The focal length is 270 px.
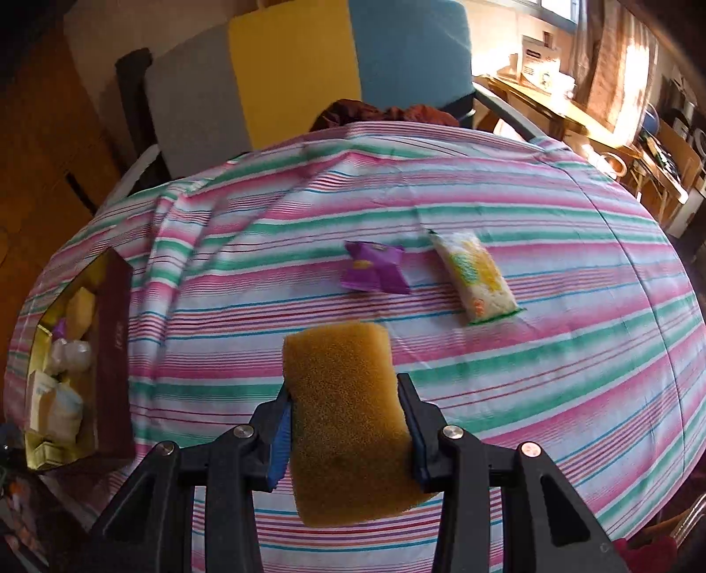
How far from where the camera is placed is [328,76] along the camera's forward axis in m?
0.583

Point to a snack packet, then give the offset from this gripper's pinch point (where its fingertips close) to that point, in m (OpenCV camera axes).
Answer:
(476, 278), offset (0.110, -0.062, 0.084)

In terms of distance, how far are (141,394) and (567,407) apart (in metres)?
0.394

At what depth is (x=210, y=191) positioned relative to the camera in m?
0.348

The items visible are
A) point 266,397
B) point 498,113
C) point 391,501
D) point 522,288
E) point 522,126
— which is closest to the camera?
point 391,501

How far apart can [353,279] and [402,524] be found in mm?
190

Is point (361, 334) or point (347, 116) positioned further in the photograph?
point (347, 116)

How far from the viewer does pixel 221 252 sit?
0.894 feet

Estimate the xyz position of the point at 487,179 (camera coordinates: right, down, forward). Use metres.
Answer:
(0.196, -0.178, 0.309)

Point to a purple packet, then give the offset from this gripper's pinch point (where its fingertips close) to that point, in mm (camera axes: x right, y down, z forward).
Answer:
(376,269), offset (22, -67, 86)

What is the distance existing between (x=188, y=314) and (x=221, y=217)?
144mm

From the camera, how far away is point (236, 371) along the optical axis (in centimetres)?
21.0

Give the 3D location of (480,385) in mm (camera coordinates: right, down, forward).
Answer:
(104, 61, 186)

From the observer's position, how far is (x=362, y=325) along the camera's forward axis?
0.101 meters

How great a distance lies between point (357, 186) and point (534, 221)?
0.231m

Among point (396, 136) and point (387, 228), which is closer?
point (387, 228)

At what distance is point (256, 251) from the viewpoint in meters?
0.277

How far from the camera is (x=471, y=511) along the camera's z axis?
44 mm

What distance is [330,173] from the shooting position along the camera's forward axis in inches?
12.26

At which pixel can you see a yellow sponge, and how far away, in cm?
(349, 423), 8.7 cm
